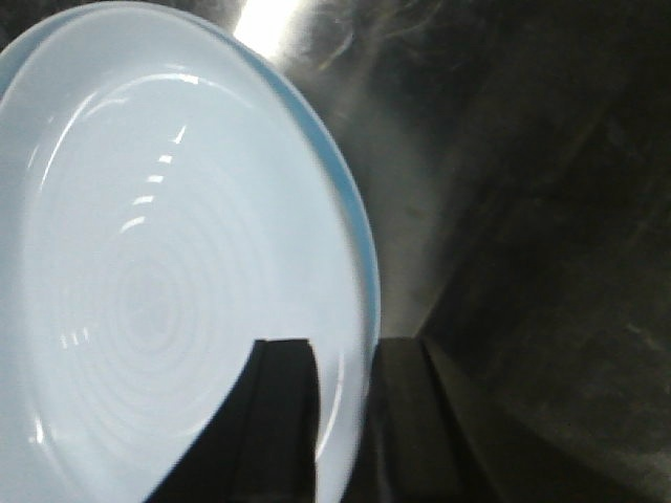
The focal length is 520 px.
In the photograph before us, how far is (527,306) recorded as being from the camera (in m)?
0.157

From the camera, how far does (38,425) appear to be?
193 millimetres

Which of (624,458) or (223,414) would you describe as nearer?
(223,414)

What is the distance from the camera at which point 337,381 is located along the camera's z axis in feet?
0.432

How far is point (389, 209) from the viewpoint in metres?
0.166

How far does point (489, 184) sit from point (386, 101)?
0.134 ft

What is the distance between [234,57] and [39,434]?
0.156m

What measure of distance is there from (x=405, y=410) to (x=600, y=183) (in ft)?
0.316

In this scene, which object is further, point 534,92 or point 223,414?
point 534,92

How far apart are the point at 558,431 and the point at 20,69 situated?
202mm

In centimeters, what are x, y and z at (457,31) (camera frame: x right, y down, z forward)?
(3.6, -6.0, 15.2)

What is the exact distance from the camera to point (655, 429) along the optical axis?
0.488ft

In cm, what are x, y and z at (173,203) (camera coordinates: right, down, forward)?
(-6.3, -1.2, 20.2)

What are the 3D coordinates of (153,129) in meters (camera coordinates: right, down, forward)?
(-0.071, -0.042, 0.204)

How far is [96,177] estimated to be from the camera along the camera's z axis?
20.8 cm

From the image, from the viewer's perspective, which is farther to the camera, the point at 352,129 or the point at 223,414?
the point at 352,129

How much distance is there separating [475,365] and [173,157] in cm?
13.5

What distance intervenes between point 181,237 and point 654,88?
0.161 metres

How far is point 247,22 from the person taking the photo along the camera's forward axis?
0.172m

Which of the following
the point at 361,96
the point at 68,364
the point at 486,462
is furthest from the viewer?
the point at 68,364

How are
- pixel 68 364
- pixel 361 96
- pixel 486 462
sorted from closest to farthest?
pixel 486 462 < pixel 361 96 < pixel 68 364

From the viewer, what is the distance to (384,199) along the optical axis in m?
0.166

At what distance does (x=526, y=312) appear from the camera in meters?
0.157
